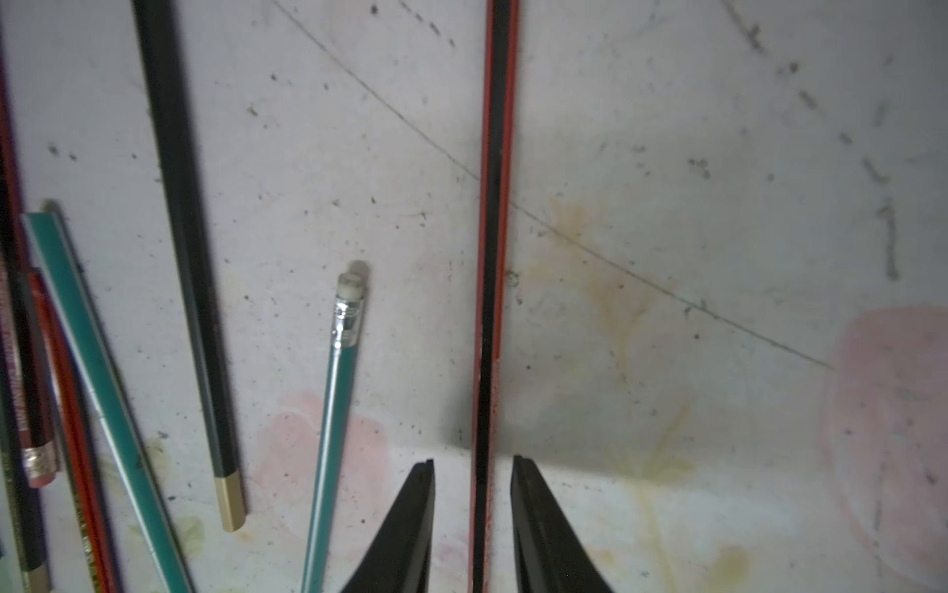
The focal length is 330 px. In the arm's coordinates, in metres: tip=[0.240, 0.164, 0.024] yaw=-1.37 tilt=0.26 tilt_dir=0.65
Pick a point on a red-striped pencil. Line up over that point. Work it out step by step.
Red-striped pencil: at (495, 205)
Spot straight below the gripper: (476, 446)
Offset right in the picture ≈ 0.004 m
Offset up in the picture ≈ 0.072 m
Picture right, in the arm's axes = (cos(yaw), sin(yaw)) = (cos(-1.37), sin(-1.37)) = (0.199, -0.980)
Picture up, in the arm's axes = (-sin(yaw), cos(yaw)) = (0.980, 0.199)
Move = offset right × picture right + offset up × picture up = 0.004 × (0.199, -0.980) + 0.072 × (0.980, 0.199) = (0.071, 0.010) m
Target = tip + move = (0.240, 0.164) + (0.071, 0.010) = (0.311, 0.174) m
Distance to move = √(0.071² + 0.010²) = 0.072 m
Already lined up (within 0.02 m)? 0.072 ≥ 0.02, so no
